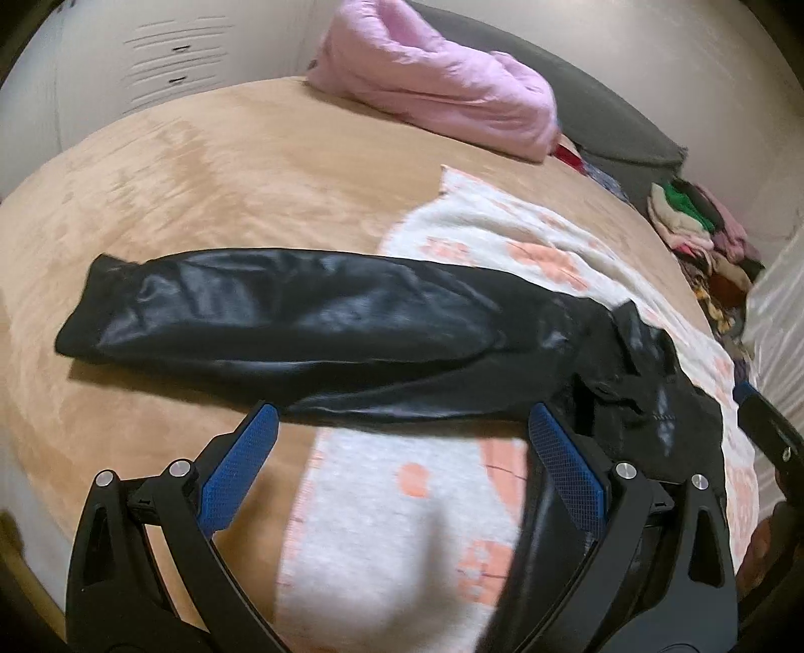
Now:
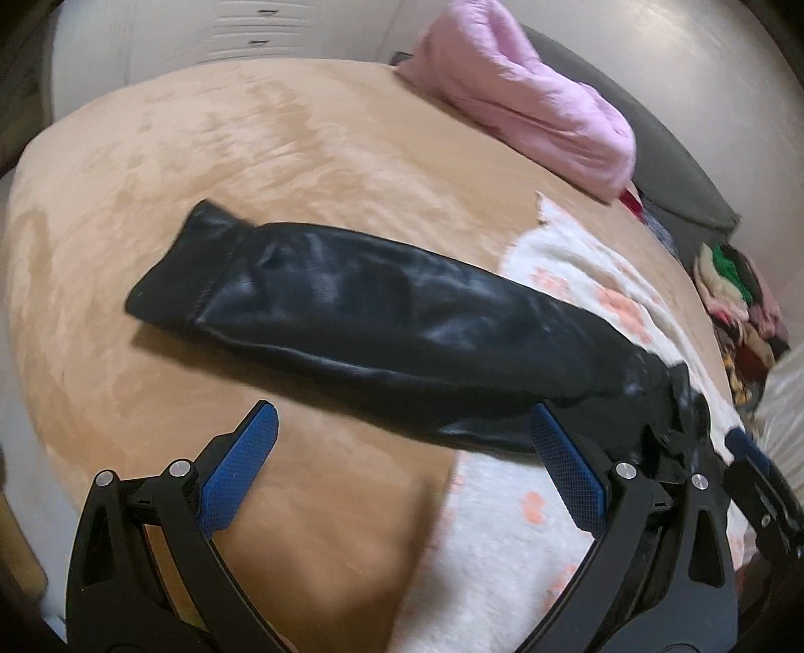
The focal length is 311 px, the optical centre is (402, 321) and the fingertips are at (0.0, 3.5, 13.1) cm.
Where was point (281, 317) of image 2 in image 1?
[155, 333]
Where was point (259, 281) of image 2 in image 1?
[139, 308]
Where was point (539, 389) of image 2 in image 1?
[414, 356]
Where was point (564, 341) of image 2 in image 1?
[448, 304]
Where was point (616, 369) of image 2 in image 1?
[527, 321]
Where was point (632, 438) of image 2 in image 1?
[550, 391]
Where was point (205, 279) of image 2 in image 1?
[103, 315]
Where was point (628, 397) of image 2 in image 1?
[546, 348]
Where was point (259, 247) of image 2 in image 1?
[140, 281]
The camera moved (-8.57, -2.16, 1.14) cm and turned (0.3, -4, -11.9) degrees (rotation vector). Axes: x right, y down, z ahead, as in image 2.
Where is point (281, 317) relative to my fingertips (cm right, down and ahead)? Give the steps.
Match in image 1: (155, 333)
Lens distortion: too large to triangulate
Estimated depth ≈ 15.2 cm
Right of the camera ≈ -6.2 cm
Down from the camera ≈ -0.2 cm
Offset = (right, down, depth) - fingertips = (-6.2, -0.2, 15.2) - (0.0, 3.5, 13.1) = (-6.2, -3.7, 2.1) cm
Would closing now pinch that exact spot? no
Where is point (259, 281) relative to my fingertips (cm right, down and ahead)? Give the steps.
Match in image 1: (139, 308)
Lens distortion: too large to triangulate
Estimated depth ≈ 15.6 cm
Right of the camera ≈ -7.8 cm
Down from the camera ≈ -2.2 cm
Offset = (right, down, depth) - fingertips = (-7.8, -2.2, 15.6) - (0.0, 3.5, 13.1) = (-7.8, -5.7, 2.5) cm
Would closing now pinch that exact spot? no
